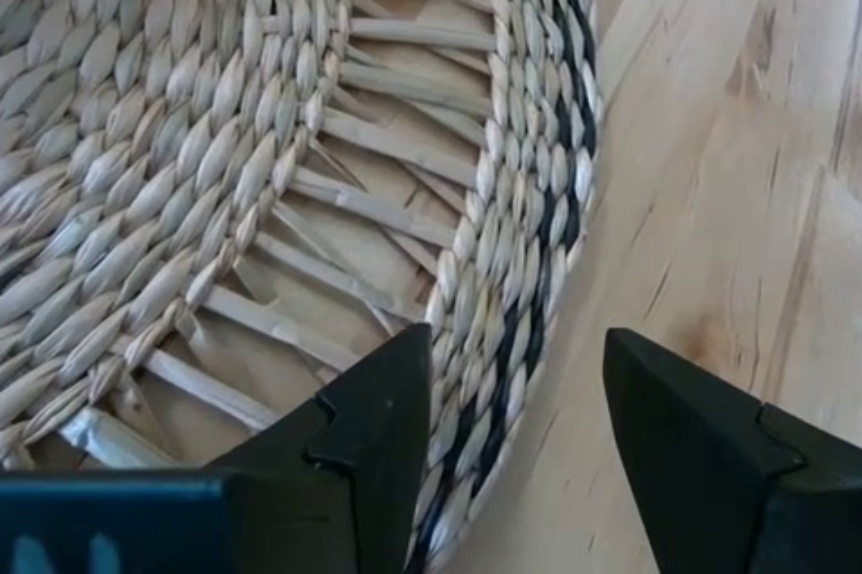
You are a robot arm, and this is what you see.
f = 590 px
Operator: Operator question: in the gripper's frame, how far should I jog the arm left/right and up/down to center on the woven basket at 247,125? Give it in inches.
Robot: left by 2.1 inches, up by 1.6 inches
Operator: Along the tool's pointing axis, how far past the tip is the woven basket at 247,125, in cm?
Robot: 1.6 centimeters
